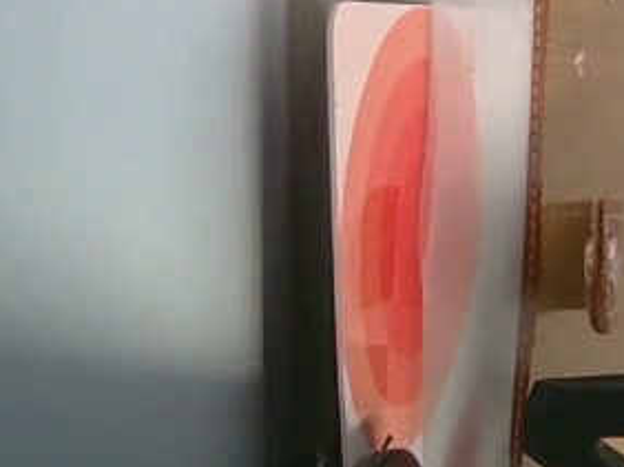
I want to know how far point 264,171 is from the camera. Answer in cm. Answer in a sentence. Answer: From where the picture was taken, point 264,171 is about 9.7 cm away.
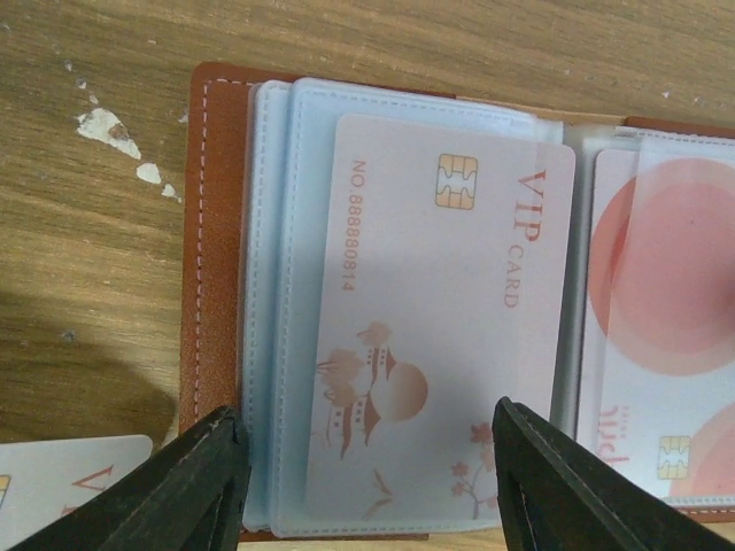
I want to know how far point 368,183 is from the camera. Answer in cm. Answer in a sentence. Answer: From where the picture was taken, point 368,183 is about 8.7 cm away.
